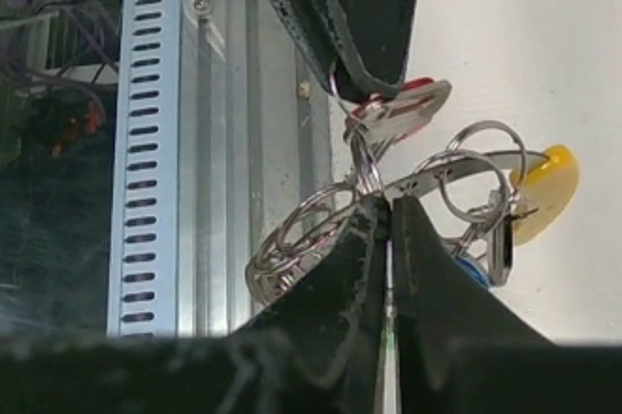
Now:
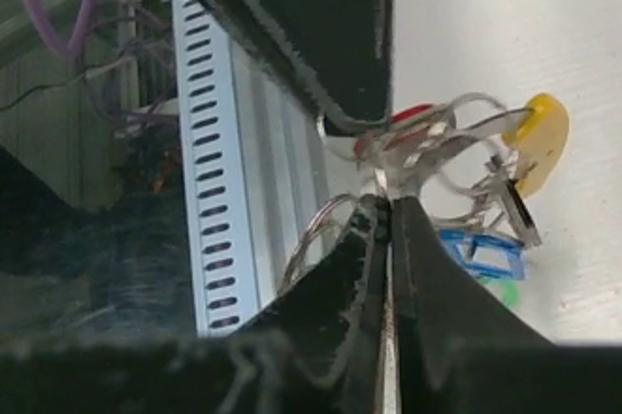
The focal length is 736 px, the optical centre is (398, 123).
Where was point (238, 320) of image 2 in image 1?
[153, 297]
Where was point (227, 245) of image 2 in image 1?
[151, 220]
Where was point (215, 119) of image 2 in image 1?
[156, 93]
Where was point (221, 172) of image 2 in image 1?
[155, 146]
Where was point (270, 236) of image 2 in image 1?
[197, 216]
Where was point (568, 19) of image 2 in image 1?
[514, 52]
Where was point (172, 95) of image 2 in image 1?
[112, 61]
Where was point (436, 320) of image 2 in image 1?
on the gripper
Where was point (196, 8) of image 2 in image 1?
out of view
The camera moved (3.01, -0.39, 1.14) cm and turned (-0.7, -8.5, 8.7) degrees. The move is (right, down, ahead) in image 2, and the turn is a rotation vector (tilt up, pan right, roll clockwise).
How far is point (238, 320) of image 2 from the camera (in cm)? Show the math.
Match in image 1: (153, 297)
Lens distortion: small
Without the rotation = (153, 297) rotated by (0.7, 8.5, -8.7) degrees = (296, 307)
Parallax in x = 296 − 238 = 58 px
Pixels from centre = 296 − 398 = -102 px
Depth = (focal length × move right − pixels from centre × move ahead) / parallax = (736 × 3.01 − (-102) × 1.14) / 58 = (2215.36 − (-116.28)) / 58 = 2331.64 / 58 = 40.2 cm
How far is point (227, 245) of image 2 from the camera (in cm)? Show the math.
Match in image 1: (151, 220)
Lens distortion: small
Without the rotation = (151, 220) rotated by (0.7, 8.5, -8.7) degrees = (283, 234)
Parallax in x = 283 − 227 = 56 px
Pixels from centre = 283 − 398 = -115 px
Depth = (focal length × move right − pixels from centre × move ahead) / parallax = (736 × 3.01 − (-115) × 1.14) / 56 = (2215.36 − (-131.1)) / 56 = 2346.46 / 56 = 41.9 cm
